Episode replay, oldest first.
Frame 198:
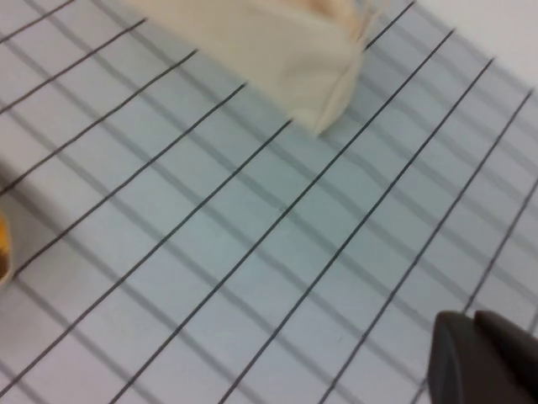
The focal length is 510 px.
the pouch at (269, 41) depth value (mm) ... 371
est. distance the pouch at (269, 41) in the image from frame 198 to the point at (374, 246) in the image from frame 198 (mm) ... 169
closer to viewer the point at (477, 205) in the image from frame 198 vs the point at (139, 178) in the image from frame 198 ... point at (139, 178) in the image from frame 198
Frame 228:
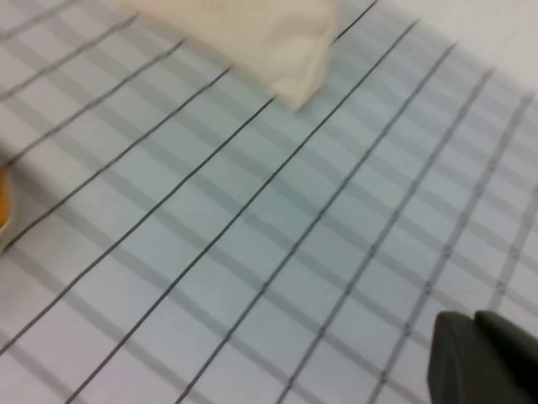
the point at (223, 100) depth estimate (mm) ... 429
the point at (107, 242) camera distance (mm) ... 334
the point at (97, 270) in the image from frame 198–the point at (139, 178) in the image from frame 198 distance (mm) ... 72
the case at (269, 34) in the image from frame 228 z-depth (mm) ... 401
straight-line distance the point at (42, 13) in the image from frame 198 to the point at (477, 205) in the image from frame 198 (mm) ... 377
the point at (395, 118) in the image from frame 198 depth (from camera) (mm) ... 446
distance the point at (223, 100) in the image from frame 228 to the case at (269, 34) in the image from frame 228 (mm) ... 65
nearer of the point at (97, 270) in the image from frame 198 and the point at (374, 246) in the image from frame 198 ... point at (97, 270) in the image from frame 198
